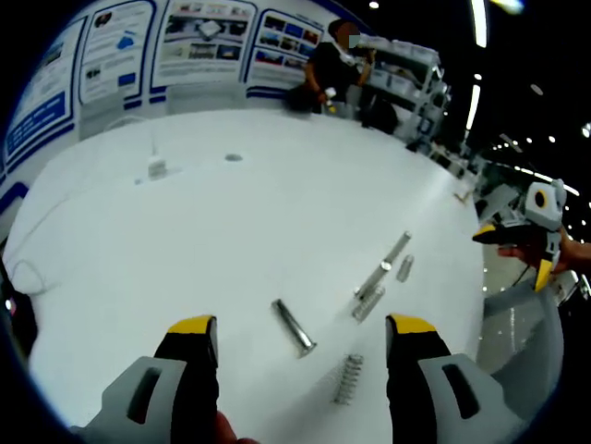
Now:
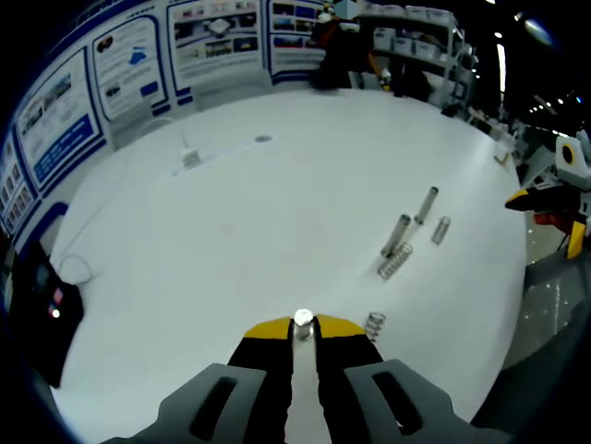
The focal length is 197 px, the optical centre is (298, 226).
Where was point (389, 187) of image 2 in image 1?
[359, 225]
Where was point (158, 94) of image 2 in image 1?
[133, 87]
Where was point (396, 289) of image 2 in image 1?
[370, 329]
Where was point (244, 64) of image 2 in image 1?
[221, 72]
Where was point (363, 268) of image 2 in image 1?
[336, 310]
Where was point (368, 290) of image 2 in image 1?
[344, 331]
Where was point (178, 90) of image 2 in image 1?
[153, 87]
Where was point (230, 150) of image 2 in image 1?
[199, 165]
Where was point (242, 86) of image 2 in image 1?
[218, 96]
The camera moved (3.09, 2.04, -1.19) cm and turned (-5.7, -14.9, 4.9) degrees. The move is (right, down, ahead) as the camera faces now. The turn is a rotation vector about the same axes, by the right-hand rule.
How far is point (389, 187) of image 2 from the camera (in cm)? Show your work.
Same point in image 1: (359, 225)
Lens distortion: too large to triangulate
Depth by eye ≈ 29.1 cm
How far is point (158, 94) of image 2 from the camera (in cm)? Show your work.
Same point in image 1: (133, 87)
Lens distortion: too large to triangulate
Depth by eye ≈ 115.3 cm
